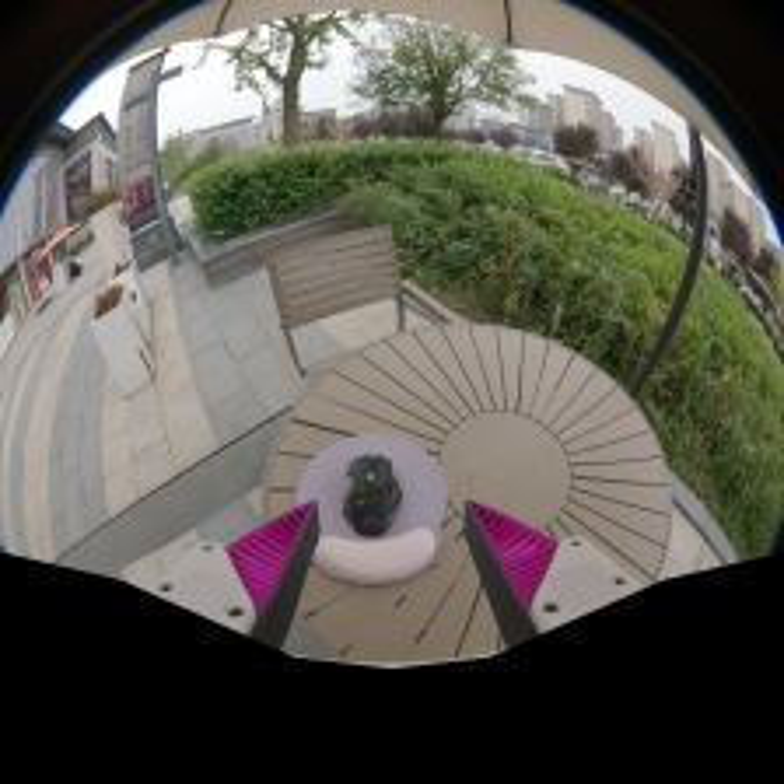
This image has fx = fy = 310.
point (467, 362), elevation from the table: 0.0 centimeters
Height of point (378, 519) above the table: 3.8 centimeters
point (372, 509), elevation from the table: 4.7 centimeters
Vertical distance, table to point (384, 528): 2.5 centimeters
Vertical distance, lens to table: 44.6 centimeters
